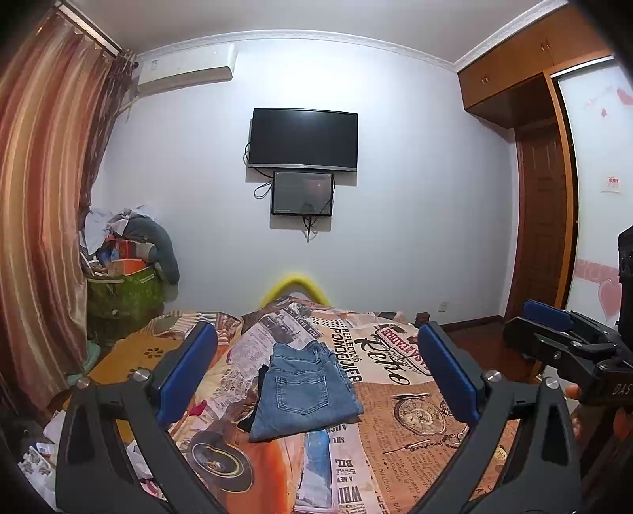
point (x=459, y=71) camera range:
152.6cm
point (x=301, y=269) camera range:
170.1cm
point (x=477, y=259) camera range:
187.9cm
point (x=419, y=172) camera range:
169.0cm
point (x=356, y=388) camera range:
52.5cm
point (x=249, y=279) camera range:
166.7cm
